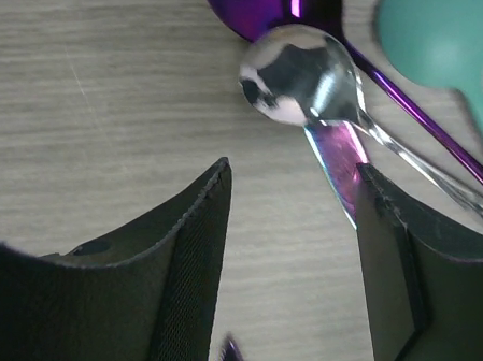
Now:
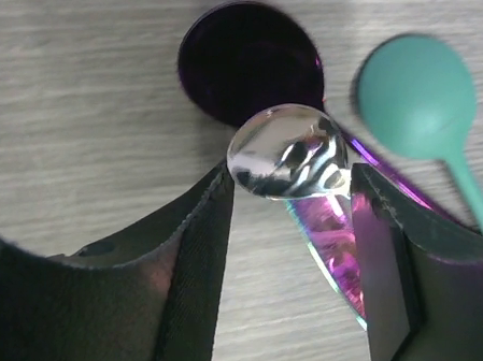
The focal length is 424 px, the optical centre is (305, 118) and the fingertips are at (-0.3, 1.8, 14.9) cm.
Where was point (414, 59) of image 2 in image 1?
out of view
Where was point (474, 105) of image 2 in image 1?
out of view
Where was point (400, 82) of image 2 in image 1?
[420, 9]
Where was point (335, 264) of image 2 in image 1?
[349, 196]
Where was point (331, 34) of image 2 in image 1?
out of view
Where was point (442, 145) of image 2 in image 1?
[461, 80]
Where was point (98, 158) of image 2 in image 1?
[128, 70]
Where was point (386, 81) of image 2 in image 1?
[407, 9]
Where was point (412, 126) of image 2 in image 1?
[431, 57]
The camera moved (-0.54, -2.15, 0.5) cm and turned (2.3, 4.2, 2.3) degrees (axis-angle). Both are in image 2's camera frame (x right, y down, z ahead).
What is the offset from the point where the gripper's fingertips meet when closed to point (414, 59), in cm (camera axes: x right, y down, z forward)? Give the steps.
Same point in image 1: out of view, so can't triangulate
Estimated depth ≈ 14.7 cm
Right of the camera = (x − centre x) × depth ÷ focal length = (414 − 305) × 14.7 ÷ 424 = 3.8 cm
Down from the camera = (y − centre y) × depth ÷ focal length = (59 − 118) × 14.7 ÷ 424 = -2.0 cm
Offset = (right, down, depth) − fingertips = (3.8, -2.0, 14.7) − (-0.3, 1.8, 14.9) = (4.1, -3.8, -0.2) cm
Between the fingers? no
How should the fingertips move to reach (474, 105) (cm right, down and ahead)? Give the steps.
Same point in image 1: out of view, so can't triangulate
Estimated depth ≈ 15.0 cm
Right of the camera = (x − centre x) × depth ÷ focal length = (474 − 305) × 15.0 ÷ 424 = 6.0 cm
Down from the camera = (y − centre y) × depth ÷ focal length = (105 − 118) × 15.0 ÷ 424 = -0.5 cm
Offset = (right, down, depth) − fingertips = (6.0, -0.5, 15.0) − (-0.3, 1.8, 14.9) = (6.3, -2.3, 0.1) cm
Between the fingers? no
